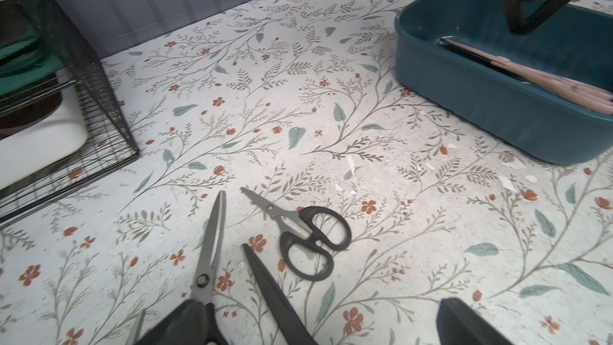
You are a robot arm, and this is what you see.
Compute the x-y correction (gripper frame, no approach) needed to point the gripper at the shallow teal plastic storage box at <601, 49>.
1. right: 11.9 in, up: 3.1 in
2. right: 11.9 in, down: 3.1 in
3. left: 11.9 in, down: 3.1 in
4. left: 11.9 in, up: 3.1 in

1

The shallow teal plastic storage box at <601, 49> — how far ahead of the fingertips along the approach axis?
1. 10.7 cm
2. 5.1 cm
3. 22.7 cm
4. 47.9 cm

3

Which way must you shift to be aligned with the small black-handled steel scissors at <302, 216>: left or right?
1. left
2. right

1

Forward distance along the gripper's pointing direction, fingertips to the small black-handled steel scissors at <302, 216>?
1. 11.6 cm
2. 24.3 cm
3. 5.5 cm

1

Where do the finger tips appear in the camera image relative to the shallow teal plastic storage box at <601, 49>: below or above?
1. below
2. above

1

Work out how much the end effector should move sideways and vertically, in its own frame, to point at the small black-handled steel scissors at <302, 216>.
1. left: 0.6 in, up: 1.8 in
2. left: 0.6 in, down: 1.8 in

2

